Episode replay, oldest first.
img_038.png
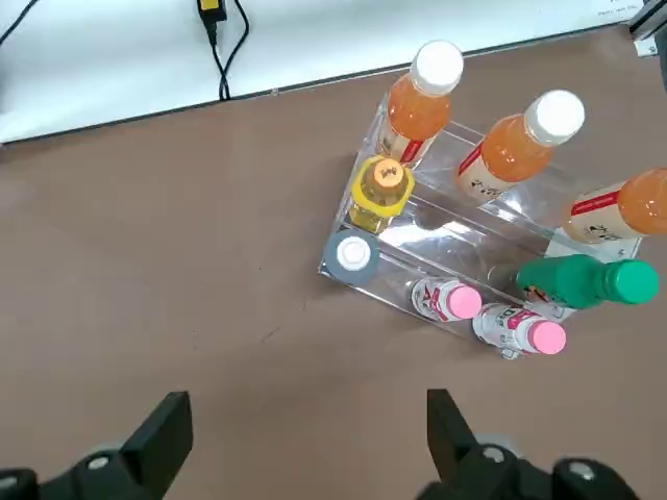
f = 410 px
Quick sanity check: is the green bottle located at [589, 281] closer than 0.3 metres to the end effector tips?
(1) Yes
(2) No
(2)
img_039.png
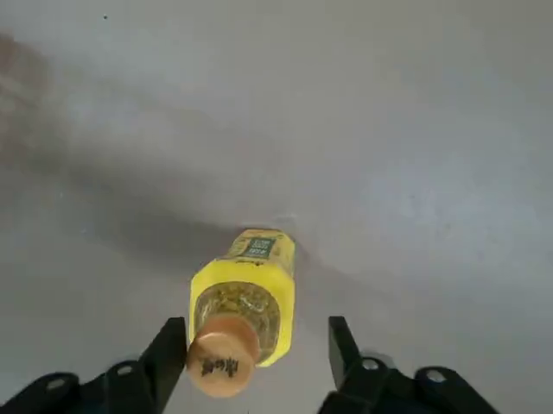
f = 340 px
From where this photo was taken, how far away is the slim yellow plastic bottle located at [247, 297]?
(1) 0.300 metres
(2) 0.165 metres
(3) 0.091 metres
(2)
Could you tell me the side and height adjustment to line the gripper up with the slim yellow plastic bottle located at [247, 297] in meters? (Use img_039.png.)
left by 0.006 metres; up by 0.009 metres
